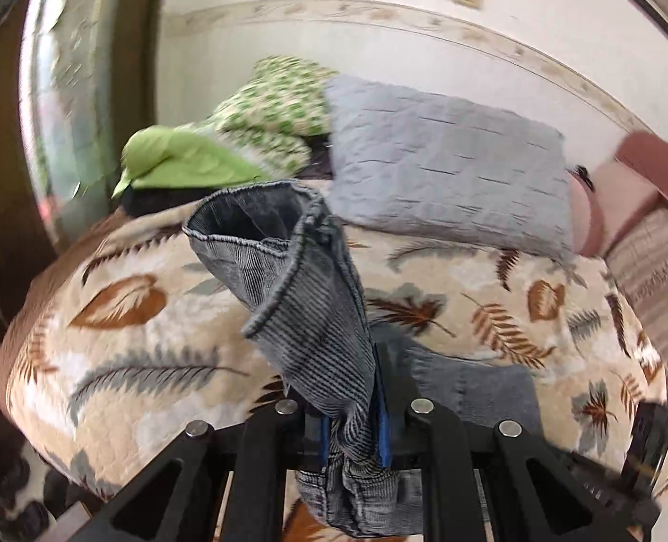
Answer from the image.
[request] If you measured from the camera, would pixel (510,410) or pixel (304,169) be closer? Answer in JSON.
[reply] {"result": "pixel (510,410)"}
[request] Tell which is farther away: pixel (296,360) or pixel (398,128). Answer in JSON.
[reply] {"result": "pixel (398,128)"}
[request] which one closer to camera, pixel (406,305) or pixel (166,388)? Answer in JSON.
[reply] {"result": "pixel (166,388)"}
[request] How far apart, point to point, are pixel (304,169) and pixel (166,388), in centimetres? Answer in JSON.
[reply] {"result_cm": 58}
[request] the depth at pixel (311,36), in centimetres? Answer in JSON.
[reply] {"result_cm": 73}
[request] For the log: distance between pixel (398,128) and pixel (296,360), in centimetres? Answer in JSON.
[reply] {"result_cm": 61}
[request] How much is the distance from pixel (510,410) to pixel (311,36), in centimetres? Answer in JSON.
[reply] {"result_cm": 109}
